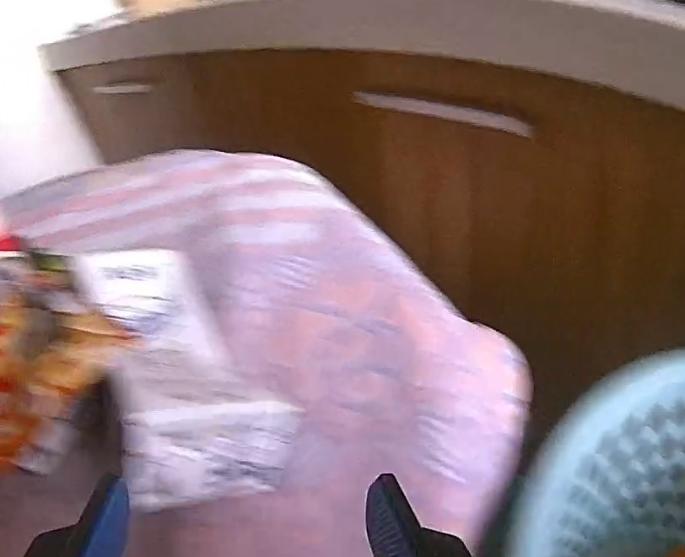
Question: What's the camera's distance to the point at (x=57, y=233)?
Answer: I'd say 347 mm.

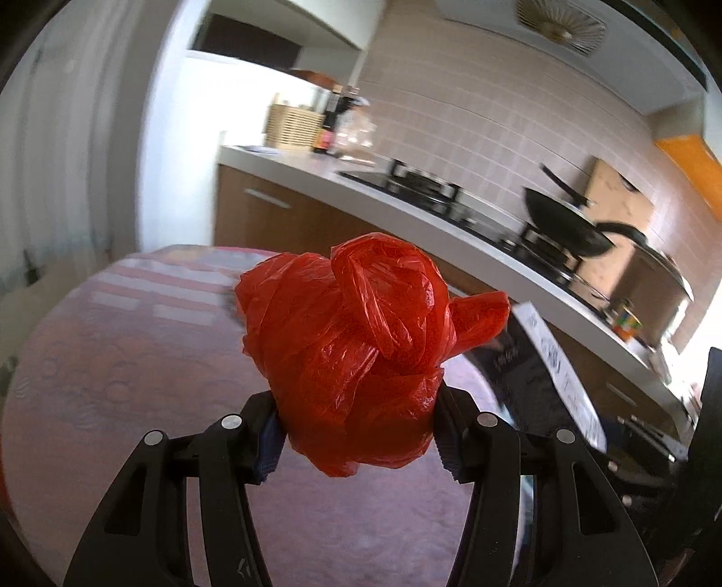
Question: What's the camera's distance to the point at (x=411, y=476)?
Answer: I'd say 211 mm.

